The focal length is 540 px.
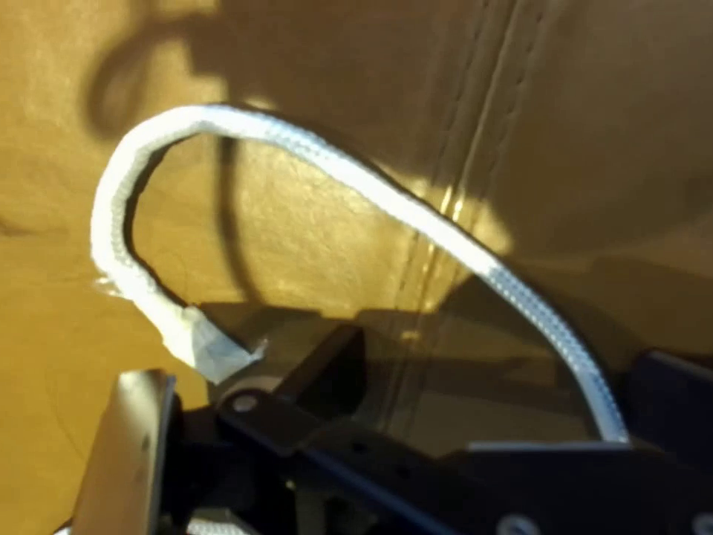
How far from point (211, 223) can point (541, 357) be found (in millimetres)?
91

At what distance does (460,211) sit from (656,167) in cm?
4.5

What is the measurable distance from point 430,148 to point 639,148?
0.154 feet

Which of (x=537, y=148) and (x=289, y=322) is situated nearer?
(x=537, y=148)

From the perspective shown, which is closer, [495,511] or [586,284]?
[495,511]

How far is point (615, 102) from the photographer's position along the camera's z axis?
0.118 metres

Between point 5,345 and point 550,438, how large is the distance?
152mm

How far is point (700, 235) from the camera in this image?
0.394 feet

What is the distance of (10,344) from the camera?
0.525 ft

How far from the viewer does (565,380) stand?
0.134 m

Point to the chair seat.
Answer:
[4,298]

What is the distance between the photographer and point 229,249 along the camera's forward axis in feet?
0.471

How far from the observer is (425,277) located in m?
0.136

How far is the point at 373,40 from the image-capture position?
0.411 ft

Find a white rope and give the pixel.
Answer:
(392, 200)

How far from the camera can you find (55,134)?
144 mm

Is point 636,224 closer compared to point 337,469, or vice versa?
point 337,469

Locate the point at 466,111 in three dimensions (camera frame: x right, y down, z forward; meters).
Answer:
(0.026, -0.036, 0.125)

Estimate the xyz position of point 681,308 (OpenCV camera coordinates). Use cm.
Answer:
(7.7, 1.0, 12.4)
